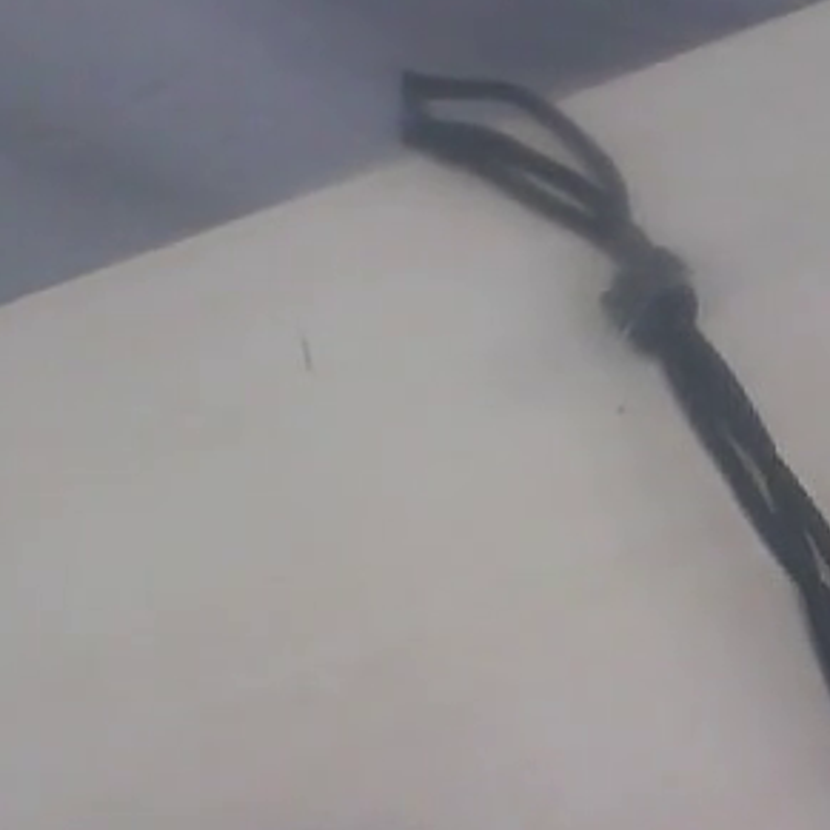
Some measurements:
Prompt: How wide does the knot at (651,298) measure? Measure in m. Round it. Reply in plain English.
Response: The width of the knot at (651,298) is 0.03 m.

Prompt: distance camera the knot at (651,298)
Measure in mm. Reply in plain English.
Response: The knot at (651,298) has a depth from the camera of 505 mm.

